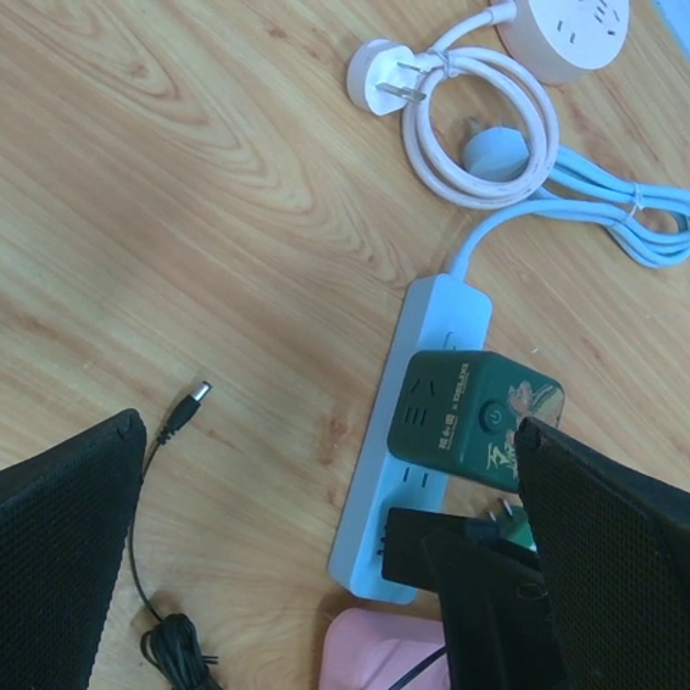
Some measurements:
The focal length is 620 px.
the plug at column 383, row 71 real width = 3.8 cm.
